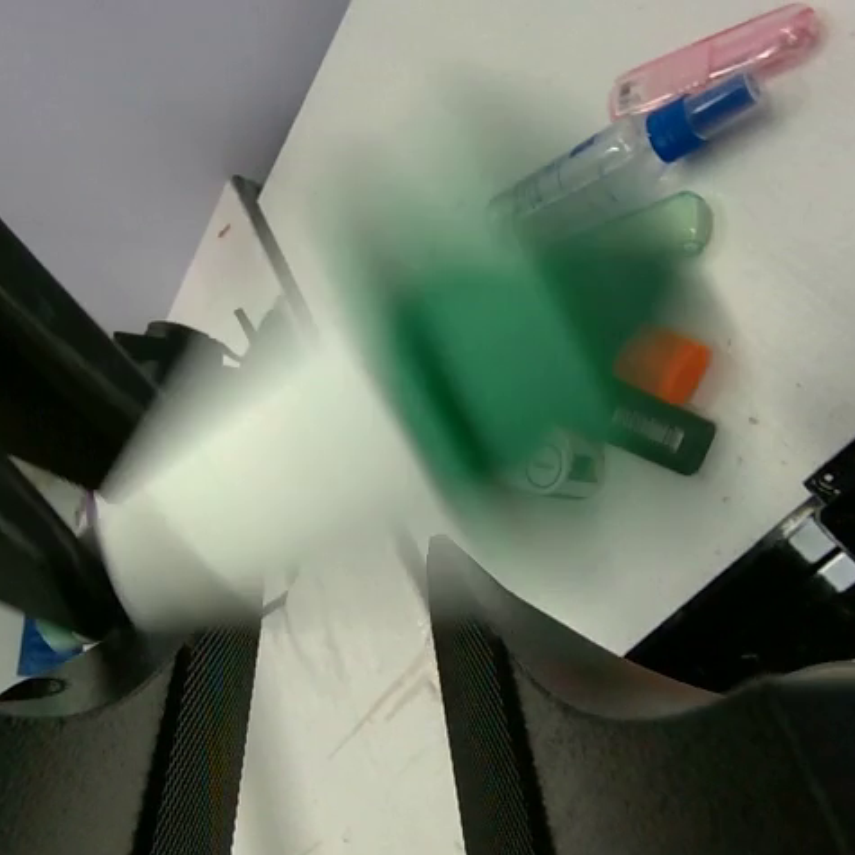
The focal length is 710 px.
If you want to line up with the bottle seen at x=596, y=180, is it a left or a right move? right
how far is the pink highlighter seen at x=767, y=44 away from the gripper tips
Roughly is fine. 27 centimetres
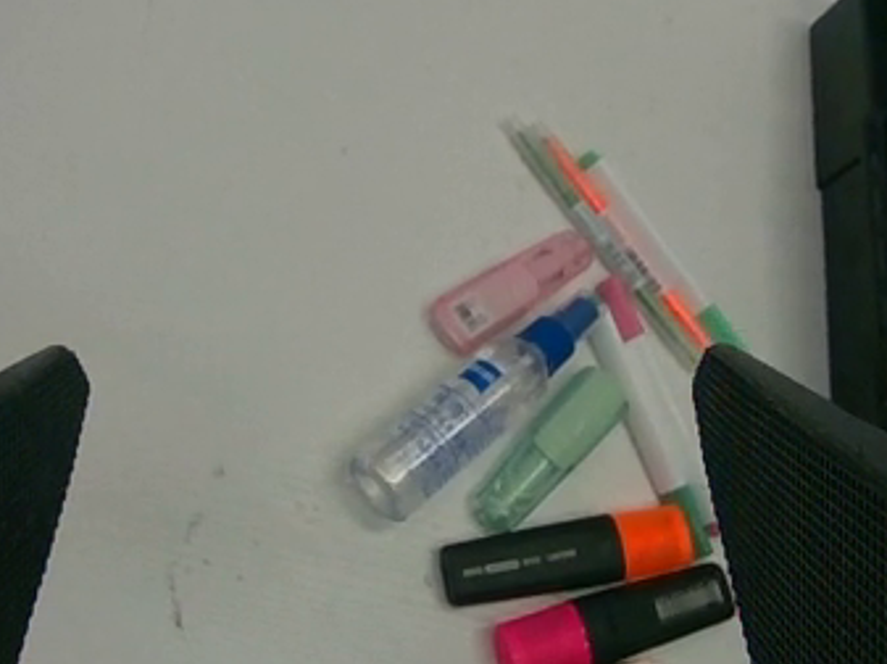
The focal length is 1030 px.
If you want to line up with the pink highlighter seen at x=482, y=306, is it a left or a right move? right
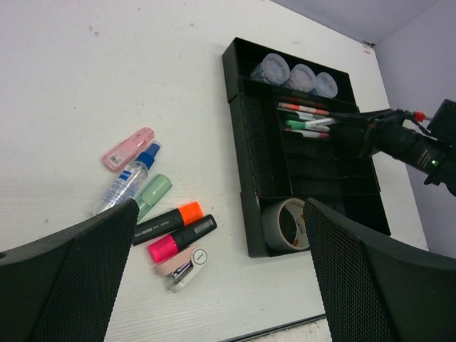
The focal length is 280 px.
If you want to line up with the blue-capped bottle seen at x=130, y=179, is it a left or a right move? left
